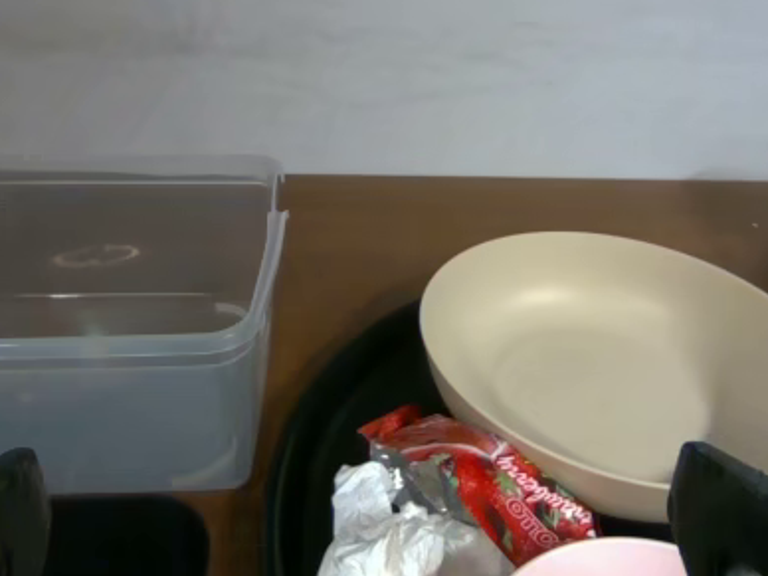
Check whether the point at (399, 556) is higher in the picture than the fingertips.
no
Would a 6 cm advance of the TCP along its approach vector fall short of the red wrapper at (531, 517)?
yes
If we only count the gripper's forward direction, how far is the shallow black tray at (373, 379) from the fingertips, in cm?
roughly 22.1 cm
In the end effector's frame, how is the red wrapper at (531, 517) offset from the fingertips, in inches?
2.6 in to the right, then 5.1 in down, then 4.3 in forward
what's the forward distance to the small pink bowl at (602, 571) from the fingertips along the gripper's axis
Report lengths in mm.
roughly 71 mm
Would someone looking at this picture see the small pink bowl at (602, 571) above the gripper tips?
no
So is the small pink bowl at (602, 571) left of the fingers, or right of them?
right
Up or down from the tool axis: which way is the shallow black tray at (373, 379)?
down
